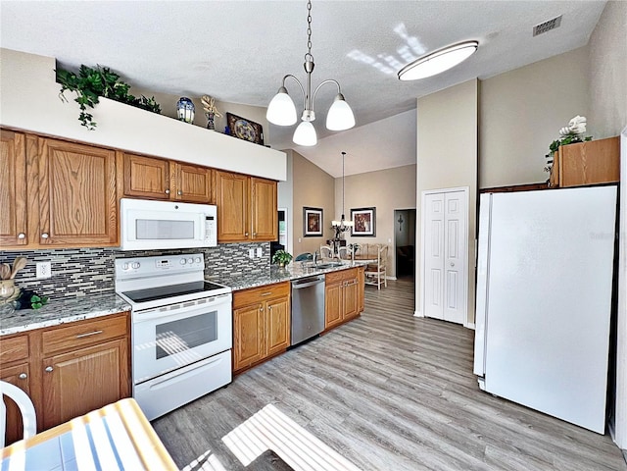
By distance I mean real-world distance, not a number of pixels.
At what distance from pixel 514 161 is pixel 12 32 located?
17.0 feet

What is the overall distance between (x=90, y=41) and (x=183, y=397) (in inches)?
113

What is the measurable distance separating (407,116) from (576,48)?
247 centimetres

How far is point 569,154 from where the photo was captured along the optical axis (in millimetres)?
2078

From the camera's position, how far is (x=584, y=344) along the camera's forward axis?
192 centimetres

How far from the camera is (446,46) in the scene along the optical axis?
91.0 inches

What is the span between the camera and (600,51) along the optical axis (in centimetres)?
262

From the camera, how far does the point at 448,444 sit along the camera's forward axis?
71.4 inches

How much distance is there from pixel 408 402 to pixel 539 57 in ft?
14.2

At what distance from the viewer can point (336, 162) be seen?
8.37 meters

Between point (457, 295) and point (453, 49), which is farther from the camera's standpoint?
point (457, 295)

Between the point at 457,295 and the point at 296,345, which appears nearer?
the point at 296,345

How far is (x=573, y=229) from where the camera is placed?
1.94 m

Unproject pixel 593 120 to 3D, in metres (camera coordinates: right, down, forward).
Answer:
(2.97, -1.22, 2.82)

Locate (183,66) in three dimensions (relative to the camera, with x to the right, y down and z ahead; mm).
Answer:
(-1208, -1573, 2467)

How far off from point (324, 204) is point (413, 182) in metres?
2.98

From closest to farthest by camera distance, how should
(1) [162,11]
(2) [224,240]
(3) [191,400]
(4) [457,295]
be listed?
(1) [162,11]
(3) [191,400]
(2) [224,240]
(4) [457,295]

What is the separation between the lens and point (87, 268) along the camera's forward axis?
86.8 inches

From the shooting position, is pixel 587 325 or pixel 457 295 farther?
pixel 457 295

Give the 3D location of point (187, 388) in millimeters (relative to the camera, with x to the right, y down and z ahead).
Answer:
(-1035, 1253, 2180)

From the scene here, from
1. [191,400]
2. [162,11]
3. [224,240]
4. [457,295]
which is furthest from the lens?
[457,295]

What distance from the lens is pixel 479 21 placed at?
2457mm

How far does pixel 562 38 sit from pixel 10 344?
5.50 meters
